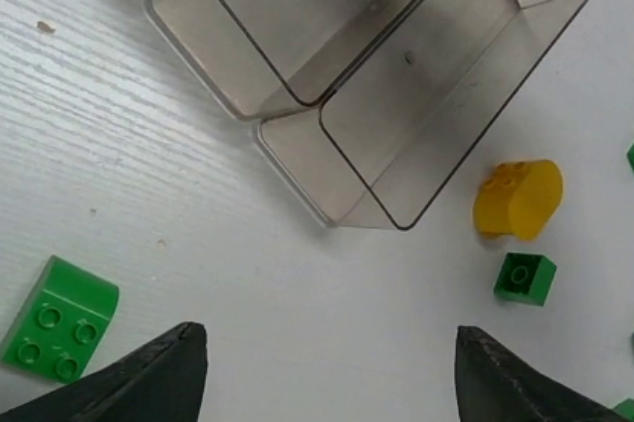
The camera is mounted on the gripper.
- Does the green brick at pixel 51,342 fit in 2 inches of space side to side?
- yes
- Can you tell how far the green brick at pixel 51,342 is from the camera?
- 9.7 inches
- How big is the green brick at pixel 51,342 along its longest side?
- 1.9 inches
